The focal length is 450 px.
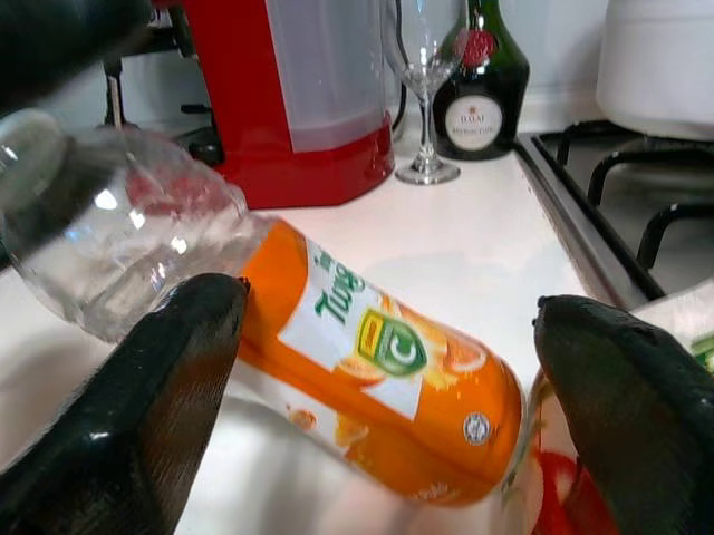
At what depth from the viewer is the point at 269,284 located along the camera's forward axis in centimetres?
12.1

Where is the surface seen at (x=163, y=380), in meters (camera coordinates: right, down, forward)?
(-0.027, 0.017, 0.063)

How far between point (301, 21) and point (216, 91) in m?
0.092

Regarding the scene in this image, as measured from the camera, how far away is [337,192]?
0.407 m

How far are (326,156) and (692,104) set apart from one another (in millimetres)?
270

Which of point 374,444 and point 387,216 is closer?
point 374,444

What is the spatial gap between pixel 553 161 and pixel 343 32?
22.0cm

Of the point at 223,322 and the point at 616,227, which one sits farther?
the point at 616,227

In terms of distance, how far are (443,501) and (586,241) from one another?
0.207 m

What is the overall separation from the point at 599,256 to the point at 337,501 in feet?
0.685

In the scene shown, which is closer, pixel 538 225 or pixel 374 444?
pixel 374 444

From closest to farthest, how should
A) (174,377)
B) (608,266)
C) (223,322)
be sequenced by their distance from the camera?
1. (174,377)
2. (223,322)
3. (608,266)

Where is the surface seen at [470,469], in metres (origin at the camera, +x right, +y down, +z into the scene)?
(0.034, 0.063, 0.135)

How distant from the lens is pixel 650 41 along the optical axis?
0.318 m

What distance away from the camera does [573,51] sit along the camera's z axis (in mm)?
499

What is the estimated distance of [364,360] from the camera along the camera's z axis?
13.2 cm

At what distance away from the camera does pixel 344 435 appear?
0.137m

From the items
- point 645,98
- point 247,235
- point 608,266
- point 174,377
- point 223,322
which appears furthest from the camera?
point 645,98

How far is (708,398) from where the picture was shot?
60mm

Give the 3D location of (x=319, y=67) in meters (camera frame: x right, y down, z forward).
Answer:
(-0.029, -0.156, 0.362)

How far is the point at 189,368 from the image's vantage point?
0.228 feet

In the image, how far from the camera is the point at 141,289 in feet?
0.378
